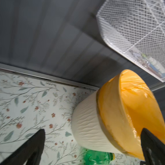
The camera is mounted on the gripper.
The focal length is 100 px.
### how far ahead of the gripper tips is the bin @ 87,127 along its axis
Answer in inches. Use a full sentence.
Depth-wise, along the approach, the bin @ 87,127 lies in front of the fingers by 6.8 inches.

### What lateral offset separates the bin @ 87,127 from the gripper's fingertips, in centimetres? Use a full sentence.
The lateral shift required before the jaws line up with the bin @ 87,127 is 1.4 centimetres left.

